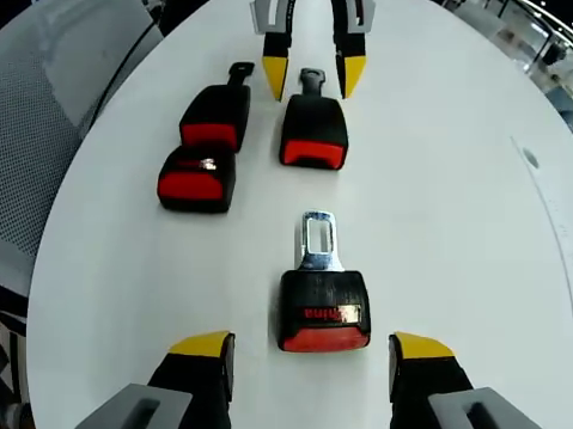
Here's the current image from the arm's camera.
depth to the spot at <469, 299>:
156 mm
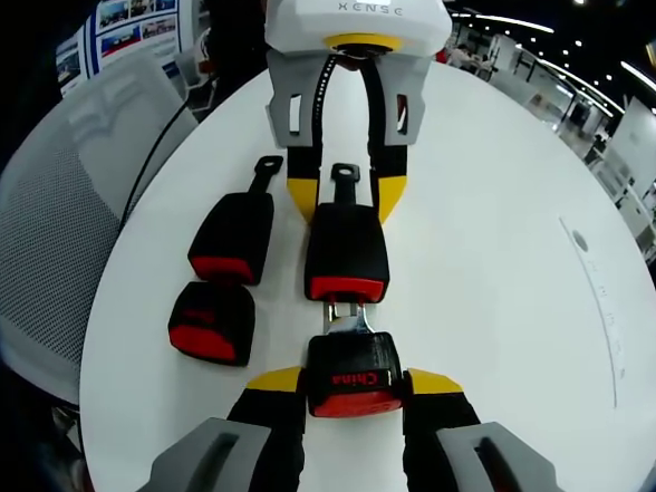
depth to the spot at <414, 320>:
150 mm
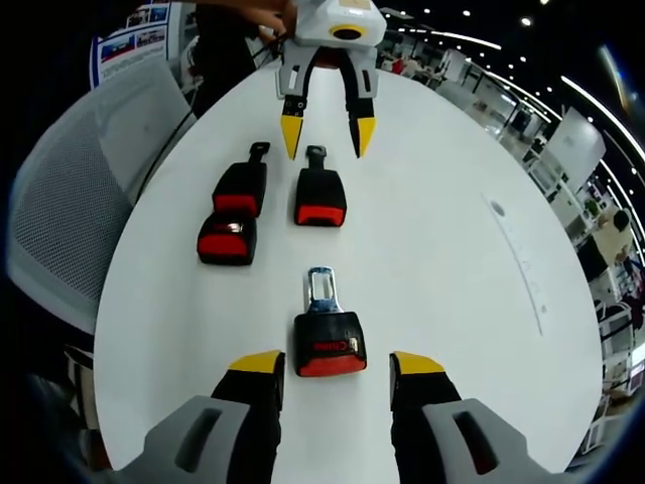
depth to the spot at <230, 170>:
209 mm
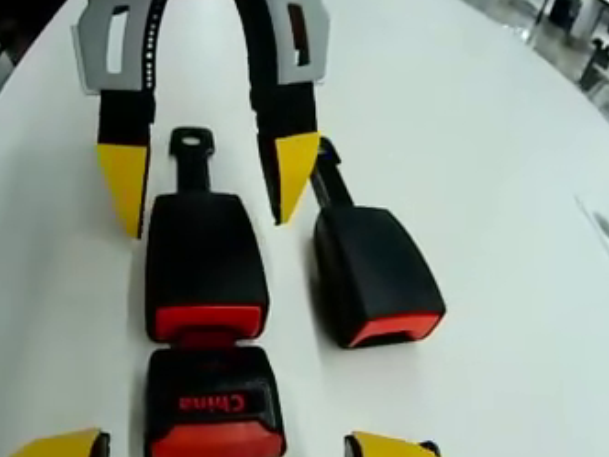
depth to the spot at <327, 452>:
148 mm
